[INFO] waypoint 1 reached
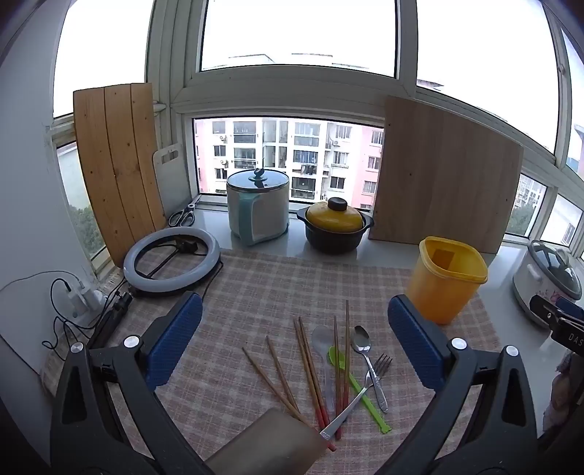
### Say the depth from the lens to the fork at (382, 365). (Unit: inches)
Roughly 11.8 inches

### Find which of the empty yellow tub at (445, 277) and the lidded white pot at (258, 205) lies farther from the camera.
The lidded white pot

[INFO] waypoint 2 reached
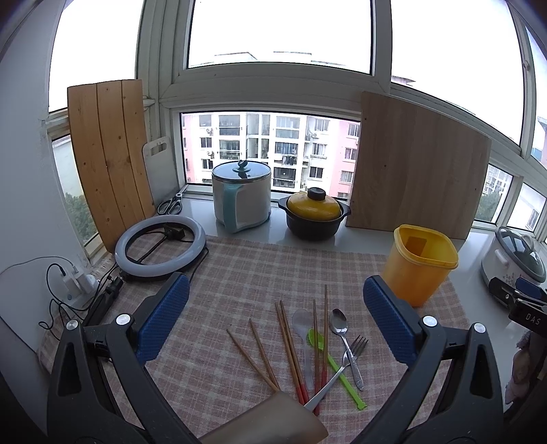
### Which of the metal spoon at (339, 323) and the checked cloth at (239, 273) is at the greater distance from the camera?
The checked cloth

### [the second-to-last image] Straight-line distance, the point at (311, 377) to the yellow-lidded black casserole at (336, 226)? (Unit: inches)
Roughly 13.3 inches

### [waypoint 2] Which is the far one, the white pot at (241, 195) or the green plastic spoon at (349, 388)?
The white pot

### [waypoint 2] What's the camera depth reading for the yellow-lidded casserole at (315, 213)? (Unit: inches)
Roughly 20.4 inches

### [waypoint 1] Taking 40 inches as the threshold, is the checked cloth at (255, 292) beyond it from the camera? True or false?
False

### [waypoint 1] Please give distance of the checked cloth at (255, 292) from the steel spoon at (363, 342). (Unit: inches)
Roughly 9.0 inches

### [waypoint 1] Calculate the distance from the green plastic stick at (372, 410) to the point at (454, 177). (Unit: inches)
Roughly 24.3 inches

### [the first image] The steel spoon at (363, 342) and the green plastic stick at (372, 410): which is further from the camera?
The steel spoon

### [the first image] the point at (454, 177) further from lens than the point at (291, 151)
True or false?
False

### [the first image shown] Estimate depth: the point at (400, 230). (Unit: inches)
Roughly 24.1 inches

